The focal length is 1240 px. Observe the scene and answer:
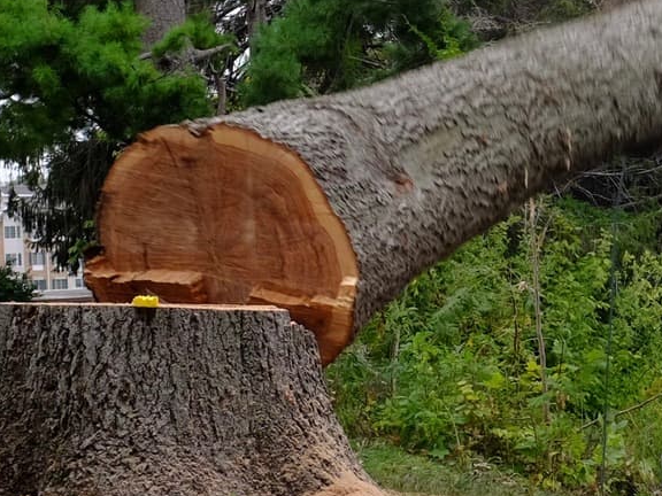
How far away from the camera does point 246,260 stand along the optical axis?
15.1ft

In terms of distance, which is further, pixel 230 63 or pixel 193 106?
pixel 230 63

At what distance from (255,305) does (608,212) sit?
41.4 ft

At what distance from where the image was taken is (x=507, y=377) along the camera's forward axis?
280 inches

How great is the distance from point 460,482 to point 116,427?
2.13 m

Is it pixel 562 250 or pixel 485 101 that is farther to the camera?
pixel 562 250

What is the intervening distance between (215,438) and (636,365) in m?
4.28

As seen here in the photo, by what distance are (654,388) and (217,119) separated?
14.1 feet

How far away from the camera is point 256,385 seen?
13.2ft

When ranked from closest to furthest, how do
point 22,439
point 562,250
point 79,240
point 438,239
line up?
point 22,439 → point 438,239 → point 562,250 → point 79,240

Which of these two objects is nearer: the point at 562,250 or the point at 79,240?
the point at 562,250

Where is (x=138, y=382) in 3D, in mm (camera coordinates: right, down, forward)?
(-601, 423, 3938)

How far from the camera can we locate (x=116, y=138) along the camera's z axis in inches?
384

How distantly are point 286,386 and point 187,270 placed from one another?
0.83m

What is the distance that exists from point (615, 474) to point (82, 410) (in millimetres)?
3501

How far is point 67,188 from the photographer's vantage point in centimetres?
1415

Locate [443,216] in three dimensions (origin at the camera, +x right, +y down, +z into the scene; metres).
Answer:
(0.45, -0.13, 4.89)

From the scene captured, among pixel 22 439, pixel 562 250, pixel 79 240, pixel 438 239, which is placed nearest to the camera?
pixel 22 439

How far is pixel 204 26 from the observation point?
31.3ft

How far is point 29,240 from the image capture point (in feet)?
58.2

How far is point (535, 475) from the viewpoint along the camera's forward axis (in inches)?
251

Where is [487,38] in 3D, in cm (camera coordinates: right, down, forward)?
(194, -259, 1515)

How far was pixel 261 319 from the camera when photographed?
160 inches
